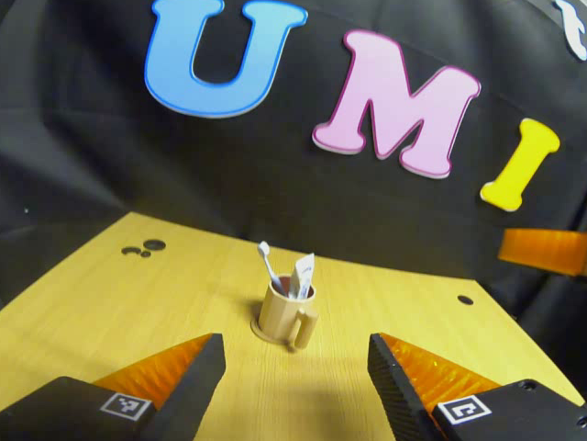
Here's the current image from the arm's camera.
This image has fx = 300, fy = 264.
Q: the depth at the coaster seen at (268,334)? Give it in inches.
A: 17.7 inches
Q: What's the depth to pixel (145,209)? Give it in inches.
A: 28.2 inches
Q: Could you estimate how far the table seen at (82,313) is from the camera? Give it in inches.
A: 14.1 inches
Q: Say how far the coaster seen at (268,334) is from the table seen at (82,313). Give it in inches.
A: 12.3 inches
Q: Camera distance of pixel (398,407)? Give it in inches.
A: 3.6 inches
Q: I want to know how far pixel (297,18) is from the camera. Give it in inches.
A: 18.8 inches
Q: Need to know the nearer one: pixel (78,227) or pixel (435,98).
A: Pixel (435,98)
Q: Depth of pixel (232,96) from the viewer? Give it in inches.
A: 21.8 inches
